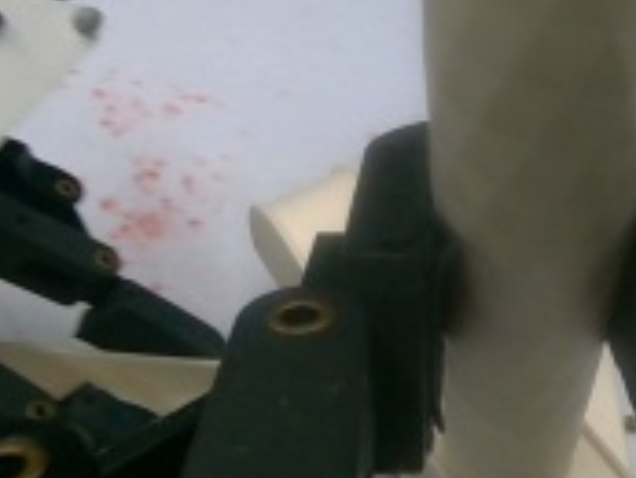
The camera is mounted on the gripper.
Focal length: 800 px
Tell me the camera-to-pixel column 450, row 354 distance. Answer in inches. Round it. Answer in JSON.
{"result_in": 4}
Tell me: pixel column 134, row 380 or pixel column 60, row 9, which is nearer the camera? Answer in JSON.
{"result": "pixel column 60, row 9"}
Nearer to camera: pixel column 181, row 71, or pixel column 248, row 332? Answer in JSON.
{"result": "pixel column 248, row 332"}
